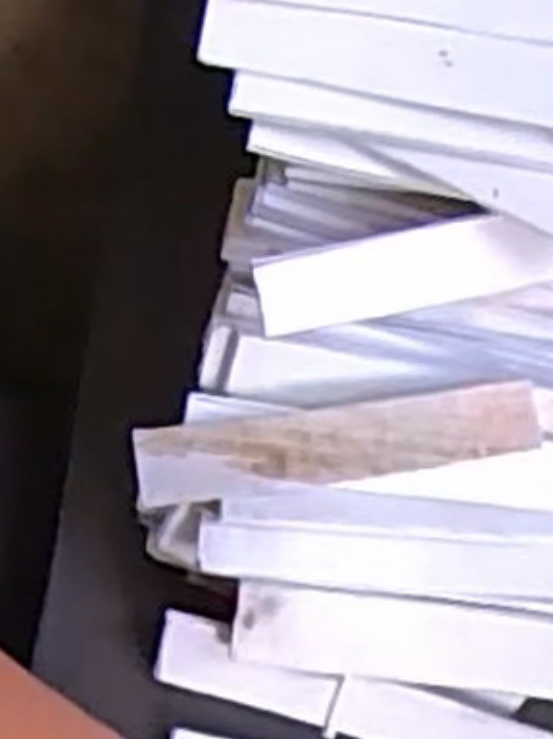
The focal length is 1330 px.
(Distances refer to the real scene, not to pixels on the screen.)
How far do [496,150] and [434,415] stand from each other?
0.073 meters

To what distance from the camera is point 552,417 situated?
0.372 metres

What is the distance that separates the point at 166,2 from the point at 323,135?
231mm

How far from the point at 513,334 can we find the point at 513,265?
3.7cm

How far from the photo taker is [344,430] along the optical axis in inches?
14.27

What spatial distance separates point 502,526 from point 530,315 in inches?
2.28

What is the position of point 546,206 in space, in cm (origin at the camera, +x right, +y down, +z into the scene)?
(6.8, -4.2, 34.4)

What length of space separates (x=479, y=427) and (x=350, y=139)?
84 mm

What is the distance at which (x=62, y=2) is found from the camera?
55.4cm

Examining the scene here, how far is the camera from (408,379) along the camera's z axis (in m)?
0.368

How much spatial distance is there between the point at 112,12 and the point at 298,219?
232 millimetres

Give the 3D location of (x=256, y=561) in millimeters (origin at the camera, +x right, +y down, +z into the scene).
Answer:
(-6, 51, 370)

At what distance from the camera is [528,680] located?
1.240 feet

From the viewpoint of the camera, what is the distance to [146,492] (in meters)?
0.367

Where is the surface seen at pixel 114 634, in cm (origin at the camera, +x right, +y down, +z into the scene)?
(-4.7, 7.5, 39.2)

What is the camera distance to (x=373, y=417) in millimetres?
363

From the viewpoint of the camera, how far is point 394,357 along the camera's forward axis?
1.222ft

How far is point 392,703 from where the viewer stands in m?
0.383
